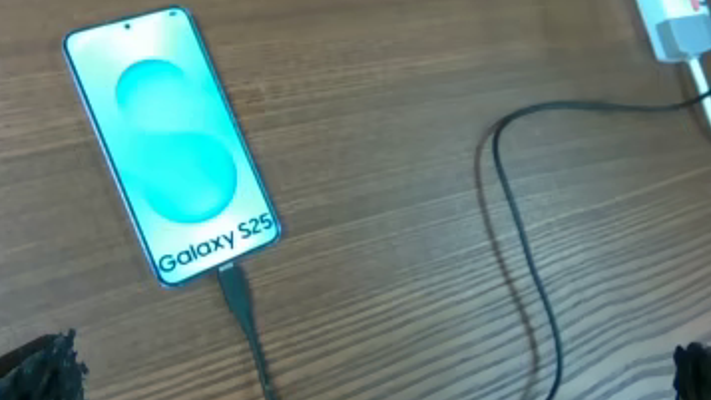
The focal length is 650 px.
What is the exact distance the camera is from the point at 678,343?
47.2cm

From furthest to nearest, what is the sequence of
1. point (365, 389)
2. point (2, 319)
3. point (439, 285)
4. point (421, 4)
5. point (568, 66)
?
1. point (568, 66)
2. point (421, 4)
3. point (439, 285)
4. point (365, 389)
5. point (2, 319)

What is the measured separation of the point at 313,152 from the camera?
39.0 centimetres

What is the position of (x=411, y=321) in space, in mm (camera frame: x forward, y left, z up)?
(396, -34, -73)

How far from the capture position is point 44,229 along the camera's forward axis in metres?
0.331

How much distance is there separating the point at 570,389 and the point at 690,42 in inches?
11.44

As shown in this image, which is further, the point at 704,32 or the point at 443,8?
the point at 704,32

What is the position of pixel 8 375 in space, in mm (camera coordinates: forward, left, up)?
(82, 42, -21)

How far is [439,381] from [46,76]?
0.279 meters

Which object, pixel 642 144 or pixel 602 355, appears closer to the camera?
pixel 602 355

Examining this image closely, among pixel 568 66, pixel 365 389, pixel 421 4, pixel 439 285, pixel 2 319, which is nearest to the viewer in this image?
pixel 2 319

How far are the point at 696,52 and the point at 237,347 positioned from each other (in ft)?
1.365

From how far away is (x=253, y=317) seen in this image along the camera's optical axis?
362 mm

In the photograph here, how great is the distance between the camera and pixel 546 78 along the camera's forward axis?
46.7cm

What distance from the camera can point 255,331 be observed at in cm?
36.2

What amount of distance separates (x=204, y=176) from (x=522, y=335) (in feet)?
0.742

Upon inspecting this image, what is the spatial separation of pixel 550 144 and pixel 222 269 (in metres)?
0.248

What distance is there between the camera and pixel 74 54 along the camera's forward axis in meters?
0.342

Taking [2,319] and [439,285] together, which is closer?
[2,319]

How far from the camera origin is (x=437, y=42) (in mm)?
435

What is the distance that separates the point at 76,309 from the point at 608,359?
1.105 feet

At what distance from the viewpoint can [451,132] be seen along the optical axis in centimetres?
42.7

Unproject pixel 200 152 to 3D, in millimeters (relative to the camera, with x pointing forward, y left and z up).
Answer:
(357, 84, 27)
